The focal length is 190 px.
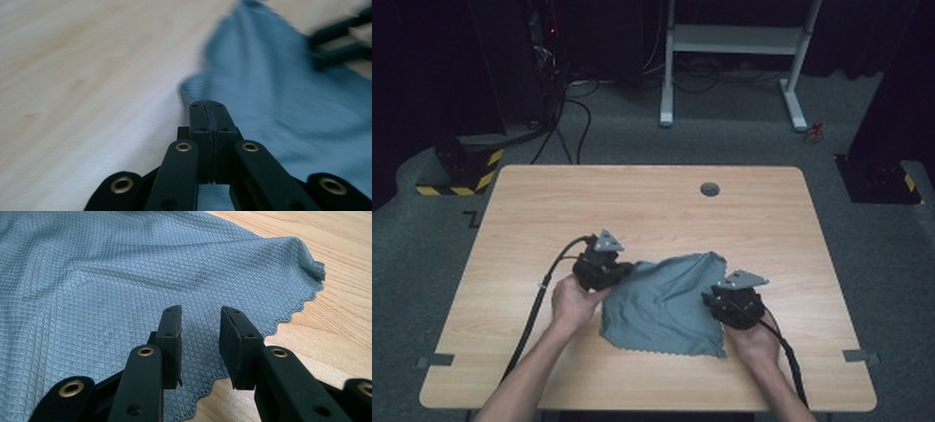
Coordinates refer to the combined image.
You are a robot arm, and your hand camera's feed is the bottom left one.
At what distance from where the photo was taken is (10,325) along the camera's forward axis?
0.11 metres

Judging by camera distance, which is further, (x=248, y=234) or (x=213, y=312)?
(x=248, y=234)

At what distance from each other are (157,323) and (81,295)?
5.5cm

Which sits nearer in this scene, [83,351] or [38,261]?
[83,351]

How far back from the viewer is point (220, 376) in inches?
3.98

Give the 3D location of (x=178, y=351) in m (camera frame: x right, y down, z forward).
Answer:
(-0.003, 0.014, 0.075)

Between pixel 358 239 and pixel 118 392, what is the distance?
216mm

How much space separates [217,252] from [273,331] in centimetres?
6.3

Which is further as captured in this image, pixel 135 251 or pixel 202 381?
pixel 135 251

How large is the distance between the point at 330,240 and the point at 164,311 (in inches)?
6.38

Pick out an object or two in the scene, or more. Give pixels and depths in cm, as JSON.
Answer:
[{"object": "waffle-textured cloth", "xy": [109, 277], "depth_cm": 13.4}]

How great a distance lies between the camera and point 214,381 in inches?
3.93

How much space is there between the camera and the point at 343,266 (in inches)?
5.72

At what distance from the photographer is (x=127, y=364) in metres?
0.06

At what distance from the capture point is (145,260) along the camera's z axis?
136mm

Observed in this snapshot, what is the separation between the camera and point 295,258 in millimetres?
142

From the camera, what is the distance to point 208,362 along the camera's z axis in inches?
4.11

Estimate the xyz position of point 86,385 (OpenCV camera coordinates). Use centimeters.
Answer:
(-3.1, 2.1, 5.9)
